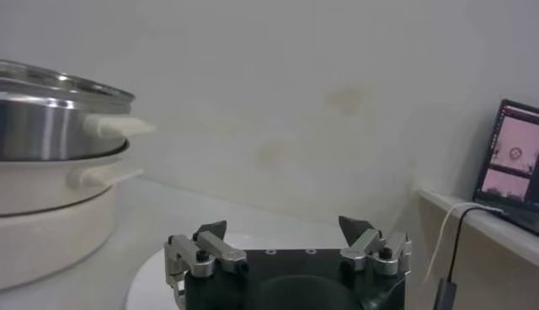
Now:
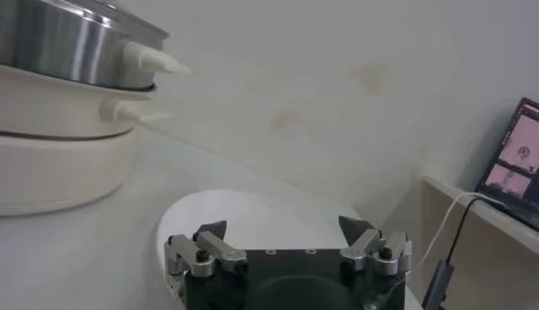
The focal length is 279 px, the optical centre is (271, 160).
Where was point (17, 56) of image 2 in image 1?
out of view
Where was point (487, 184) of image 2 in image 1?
[483, 190]
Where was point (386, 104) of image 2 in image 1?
[366, 125]
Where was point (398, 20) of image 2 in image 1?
[364, 44]
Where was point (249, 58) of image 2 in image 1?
[227, 100]
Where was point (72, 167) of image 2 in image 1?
[45, 236]
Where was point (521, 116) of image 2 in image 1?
[505, 118]
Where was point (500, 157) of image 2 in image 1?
[492, 162]
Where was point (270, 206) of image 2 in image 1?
[256, 244]
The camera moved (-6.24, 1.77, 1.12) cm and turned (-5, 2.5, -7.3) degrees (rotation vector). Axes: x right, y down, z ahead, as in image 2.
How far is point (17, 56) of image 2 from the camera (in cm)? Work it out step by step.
Same point in image 1: out of view, so can't triangulate
Depth ≈ 21.5 cm
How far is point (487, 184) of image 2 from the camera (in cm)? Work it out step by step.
Same point in image 1: (483, 190)
Lens distortion: small
With the camera's turn undone = (483, 190) rotated by (5, -2.5, 7.3) degrees = (459, 190)
Shift in x = 459 - 487 = -28 px
Pixels from centre = 459 - 271 = 188 px
Depth = (focal length · move right - pixels from centre · move ahead) / shift = (279 · (-6.24) - 188 · 1.12) / (-28) = (-1740.96 - 210.56) / (-28) = -1951.52 / (-28) = 69.7 cm
